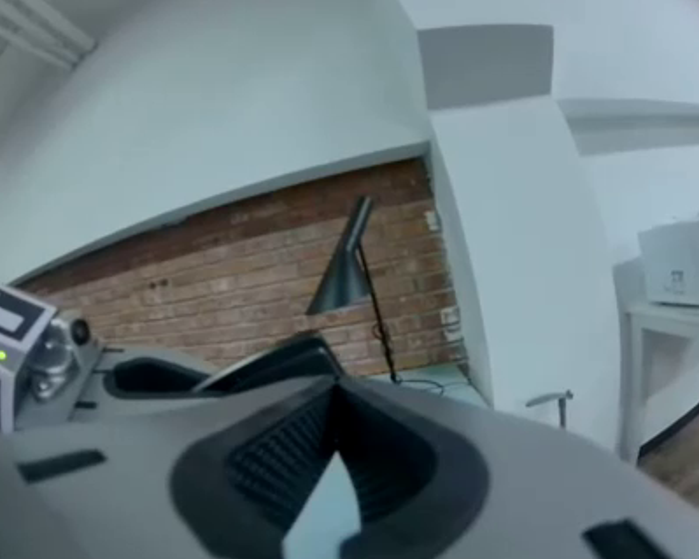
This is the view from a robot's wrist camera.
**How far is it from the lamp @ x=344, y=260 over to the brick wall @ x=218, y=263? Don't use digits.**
fifty-five centimetres

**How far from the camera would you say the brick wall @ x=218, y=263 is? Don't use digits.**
eighty-seven centimetres

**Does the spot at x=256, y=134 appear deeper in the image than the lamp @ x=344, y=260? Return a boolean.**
true

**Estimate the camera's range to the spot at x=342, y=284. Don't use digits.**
fifty-four centimetres

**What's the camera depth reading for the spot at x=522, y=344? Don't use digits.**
fifty-eight centimetres

